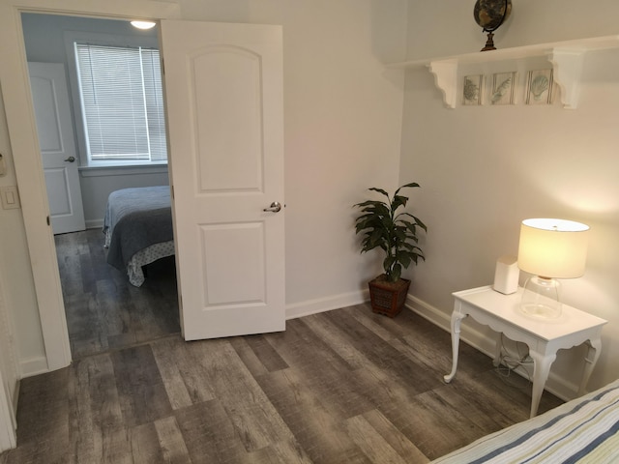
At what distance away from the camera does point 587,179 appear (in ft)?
7.21

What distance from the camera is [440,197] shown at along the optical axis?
10.3ft

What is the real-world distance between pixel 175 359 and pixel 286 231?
1.11 metres

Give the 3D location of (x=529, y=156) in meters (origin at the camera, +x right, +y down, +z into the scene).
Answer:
(1.22, -0.42, 2.49)

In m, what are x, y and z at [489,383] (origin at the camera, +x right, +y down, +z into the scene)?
(1.03, 0.86, 2.56)

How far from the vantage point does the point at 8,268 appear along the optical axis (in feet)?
7.99

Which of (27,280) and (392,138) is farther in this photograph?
(392,138)

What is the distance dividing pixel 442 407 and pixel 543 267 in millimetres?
897

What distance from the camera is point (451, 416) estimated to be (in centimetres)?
229

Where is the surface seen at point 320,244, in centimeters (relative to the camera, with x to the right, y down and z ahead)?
(8, 9, 335)

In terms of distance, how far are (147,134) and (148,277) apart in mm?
2692

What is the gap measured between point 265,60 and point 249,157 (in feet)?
1.90

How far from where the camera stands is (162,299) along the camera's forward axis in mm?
3701

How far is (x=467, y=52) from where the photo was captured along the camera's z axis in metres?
2.79

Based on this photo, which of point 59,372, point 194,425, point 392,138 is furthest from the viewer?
point 392,138

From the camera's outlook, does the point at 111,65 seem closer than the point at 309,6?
No

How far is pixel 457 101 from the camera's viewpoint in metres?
2.90

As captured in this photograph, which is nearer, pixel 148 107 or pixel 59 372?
pixel 59 372

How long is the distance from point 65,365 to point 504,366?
2636 mm

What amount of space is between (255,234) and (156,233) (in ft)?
4.35

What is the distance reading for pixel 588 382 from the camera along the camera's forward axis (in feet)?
7.63

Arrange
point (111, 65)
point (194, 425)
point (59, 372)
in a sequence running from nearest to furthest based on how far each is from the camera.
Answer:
1. point (194, 425)
2. point (59, 372)
3. point (111, 65)

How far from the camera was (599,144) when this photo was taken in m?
2.14
